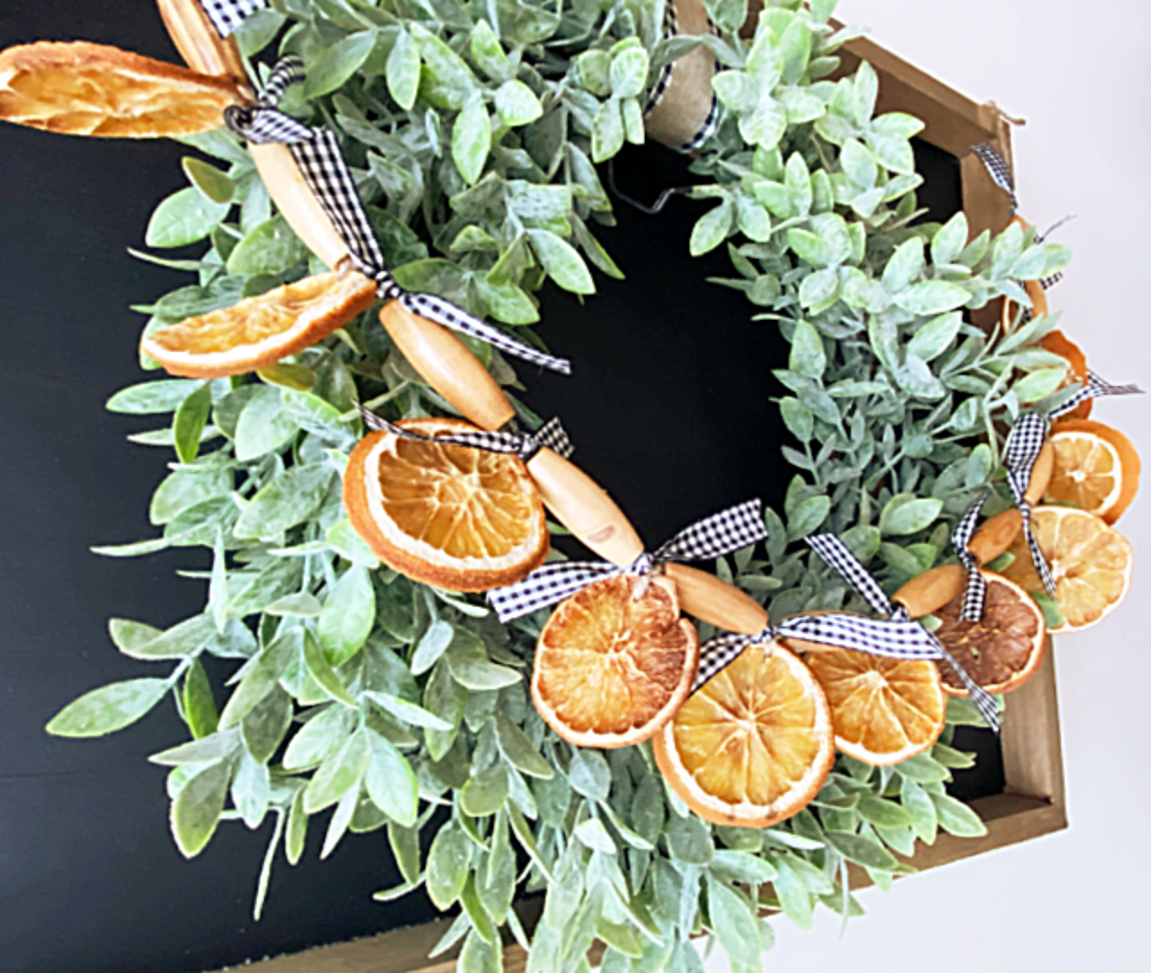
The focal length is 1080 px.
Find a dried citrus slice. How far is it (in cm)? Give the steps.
Position in the image: (261, 327)
Endpoints: (148, 356), (374, 289)
Size in the image = √((374 - 148)² + (356 - 289)²) = 236 px
Real size ≈ 6.6 cm
Depth = focal length × real size / size in the image = 1080 × 6.6 / 236 = 30.2 cm
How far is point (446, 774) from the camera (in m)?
0.354
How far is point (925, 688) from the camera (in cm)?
42.6
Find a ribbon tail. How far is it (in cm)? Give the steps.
Position in the image: (480, 329)
Endpoints: (403, 295), (570, 370)
Size in the image = √((570 - 403)² + (370 - 295)²) = 183 px
Real size ≈ 5.4 cm
Depth = focal length × real size / size in the image = 1080 × 5.4 / 183 = 31.9 cm
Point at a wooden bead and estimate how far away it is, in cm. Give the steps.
Position in the image: (448, 367)
Endpoints: (385, 306), (505, 422)
Size in the image = √((505 - 385)² + (422 - 306)²) = 167 px
Real size ≈ 5.1 cm
Depth = focal length × real size / size in the image = 1080 × 5.1 / 167 = 33.0 cm
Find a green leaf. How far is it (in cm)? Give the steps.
Position in the image: (108, 708)
Endpoints: (47, 729), (167, 684)
Size in the image = √((167 - 47)² + (729 - 684)²) = 128 px
Real size ≈ 3.8 cm
Depth = focal length × real size / size in the image = 1080 × 3.8 / 128 = 32.1 cm
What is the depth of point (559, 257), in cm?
37.2
